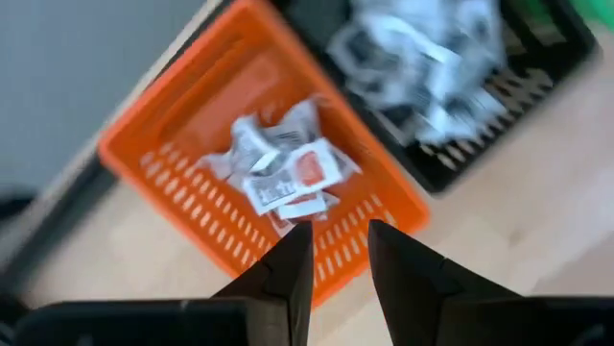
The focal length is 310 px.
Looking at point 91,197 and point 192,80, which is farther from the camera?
point 91,197

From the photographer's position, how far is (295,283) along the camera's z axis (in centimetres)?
6.4

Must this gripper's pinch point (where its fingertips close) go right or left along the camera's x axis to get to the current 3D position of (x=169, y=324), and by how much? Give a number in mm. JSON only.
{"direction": "left", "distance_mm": 26}

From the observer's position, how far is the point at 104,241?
232mm

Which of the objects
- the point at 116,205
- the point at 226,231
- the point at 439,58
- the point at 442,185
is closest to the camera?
the point at 439,58

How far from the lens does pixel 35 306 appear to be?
0.246 metres

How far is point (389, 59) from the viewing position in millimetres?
166

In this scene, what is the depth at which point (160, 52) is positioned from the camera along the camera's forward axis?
0.199 meters

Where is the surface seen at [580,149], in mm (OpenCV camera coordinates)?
(198, -19, 224)

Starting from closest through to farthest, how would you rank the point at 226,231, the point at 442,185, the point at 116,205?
the point at 442,185 < the point at 226,231 < the point at 116,205

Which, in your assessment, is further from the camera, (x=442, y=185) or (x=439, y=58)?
(x=442, y=185)

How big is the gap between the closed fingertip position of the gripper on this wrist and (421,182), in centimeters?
8.1

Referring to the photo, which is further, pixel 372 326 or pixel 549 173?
pixel 372 326

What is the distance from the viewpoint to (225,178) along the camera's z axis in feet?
0.716

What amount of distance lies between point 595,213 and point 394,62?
21.3 centimetres

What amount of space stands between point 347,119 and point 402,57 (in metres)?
0.039

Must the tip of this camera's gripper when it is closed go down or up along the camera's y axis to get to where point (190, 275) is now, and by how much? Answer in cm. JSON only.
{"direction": "down", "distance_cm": 5.8}

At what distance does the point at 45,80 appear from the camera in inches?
7.93

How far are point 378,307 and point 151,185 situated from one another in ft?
0.647

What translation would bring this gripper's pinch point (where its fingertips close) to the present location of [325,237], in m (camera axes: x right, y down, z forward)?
(0.002, 0.025, 0.115)

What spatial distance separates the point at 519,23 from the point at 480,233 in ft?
0.482

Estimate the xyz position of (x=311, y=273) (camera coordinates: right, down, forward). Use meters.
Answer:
(0.000, 0.028, 0.088)

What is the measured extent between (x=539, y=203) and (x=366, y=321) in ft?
0.541

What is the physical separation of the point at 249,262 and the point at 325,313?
100 mm

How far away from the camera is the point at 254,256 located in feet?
0.666

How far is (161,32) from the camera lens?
0.195 meters

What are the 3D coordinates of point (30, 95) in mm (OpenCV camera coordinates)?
(-185, -53, 204)
